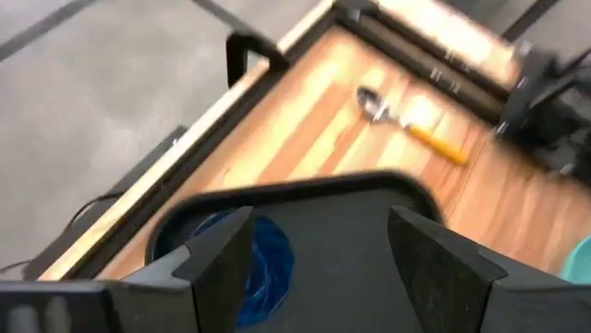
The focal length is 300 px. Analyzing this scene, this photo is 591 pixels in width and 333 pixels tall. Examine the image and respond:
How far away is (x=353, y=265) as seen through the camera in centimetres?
36.8

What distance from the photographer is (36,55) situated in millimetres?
1308

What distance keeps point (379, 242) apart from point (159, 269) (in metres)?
0.356

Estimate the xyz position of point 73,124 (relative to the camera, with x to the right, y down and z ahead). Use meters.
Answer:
(-0.930, -0.183, 1.228)

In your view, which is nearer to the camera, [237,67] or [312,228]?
[312,228]

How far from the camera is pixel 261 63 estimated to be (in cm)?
43.7

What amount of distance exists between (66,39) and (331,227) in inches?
63.83

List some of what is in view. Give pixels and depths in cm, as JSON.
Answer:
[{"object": "cup", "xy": [266, 271], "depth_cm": 30.4}]

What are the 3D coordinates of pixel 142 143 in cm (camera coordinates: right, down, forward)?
(-64.6, -10.3, 124.4)

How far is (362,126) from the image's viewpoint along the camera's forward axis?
0.447 m

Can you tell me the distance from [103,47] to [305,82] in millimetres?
1363

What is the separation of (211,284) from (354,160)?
0.374 m

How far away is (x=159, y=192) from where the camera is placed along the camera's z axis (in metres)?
0.350

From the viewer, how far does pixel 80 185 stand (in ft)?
3.782

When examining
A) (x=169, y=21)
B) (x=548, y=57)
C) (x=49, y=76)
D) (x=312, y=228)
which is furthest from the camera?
(x=169, y=21)

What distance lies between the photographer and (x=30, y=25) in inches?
53.34

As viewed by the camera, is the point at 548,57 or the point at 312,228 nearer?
the point at 312,228

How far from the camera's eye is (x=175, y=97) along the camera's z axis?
1.338 m
